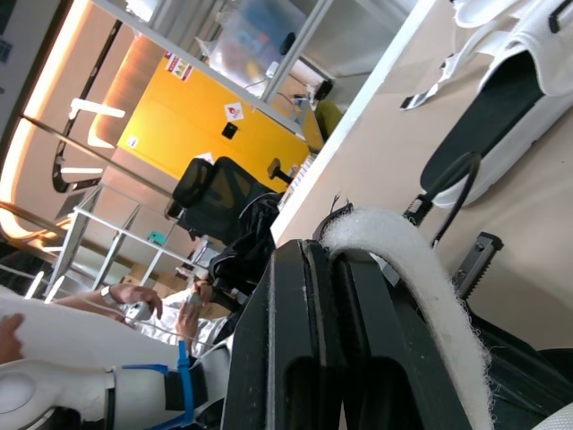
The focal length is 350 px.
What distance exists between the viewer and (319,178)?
0.740 metres

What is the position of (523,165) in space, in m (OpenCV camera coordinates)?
(0.187, -0.041, 0.274)

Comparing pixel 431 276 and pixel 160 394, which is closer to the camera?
pixel 431 276

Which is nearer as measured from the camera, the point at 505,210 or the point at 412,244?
the point at 412,244

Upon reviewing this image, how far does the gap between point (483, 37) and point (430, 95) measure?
0.134 m

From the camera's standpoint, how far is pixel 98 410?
0.974 ft

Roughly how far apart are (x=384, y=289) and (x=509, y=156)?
0.848ft

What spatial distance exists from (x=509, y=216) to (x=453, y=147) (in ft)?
0.293

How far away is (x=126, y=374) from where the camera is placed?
32.7cm

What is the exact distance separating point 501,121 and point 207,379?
0.360 meters

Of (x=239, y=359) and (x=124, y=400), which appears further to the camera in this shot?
(x=124, y=400)

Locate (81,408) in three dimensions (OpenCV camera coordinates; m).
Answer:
(-0.173, 0.162, 0.293)

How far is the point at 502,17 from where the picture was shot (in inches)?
12.36

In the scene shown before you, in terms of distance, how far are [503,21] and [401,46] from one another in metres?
0.437

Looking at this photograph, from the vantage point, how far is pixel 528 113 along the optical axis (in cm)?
25.9

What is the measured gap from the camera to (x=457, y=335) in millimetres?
68

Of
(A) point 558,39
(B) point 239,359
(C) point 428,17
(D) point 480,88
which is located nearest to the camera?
(B) point 239,359

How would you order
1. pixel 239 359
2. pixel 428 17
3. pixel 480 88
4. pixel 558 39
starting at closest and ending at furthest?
pixel 239 359 < pixel 558 39 < pixel 480 88 < pixel 428 17

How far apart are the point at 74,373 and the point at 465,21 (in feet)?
1.617

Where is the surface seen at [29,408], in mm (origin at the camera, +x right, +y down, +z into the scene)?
(-203, 150, 275)

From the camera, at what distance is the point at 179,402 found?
1.095 ft

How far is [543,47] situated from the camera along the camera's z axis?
0.786 feet

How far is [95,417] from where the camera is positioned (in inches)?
11.57
